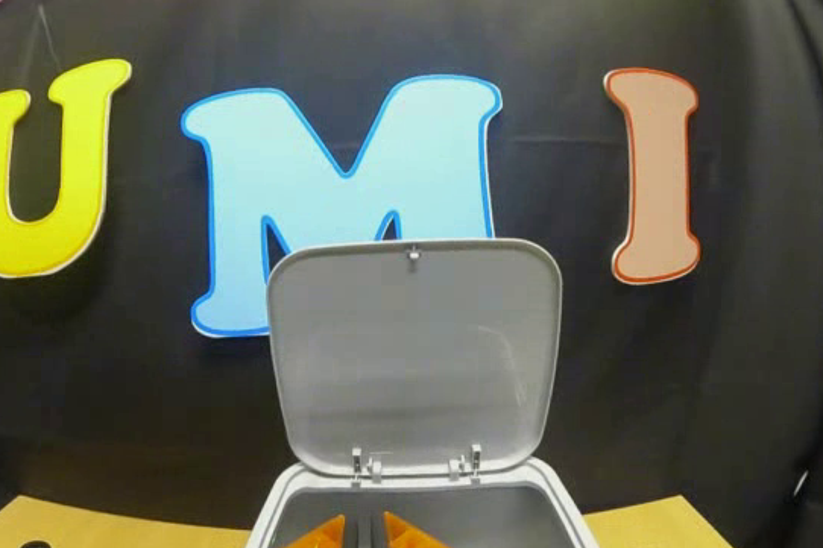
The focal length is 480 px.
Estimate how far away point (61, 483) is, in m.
0.609
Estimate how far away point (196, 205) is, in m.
0.493
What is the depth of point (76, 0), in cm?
44.6
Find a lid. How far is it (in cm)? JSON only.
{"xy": [413, 322], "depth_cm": 30.6}
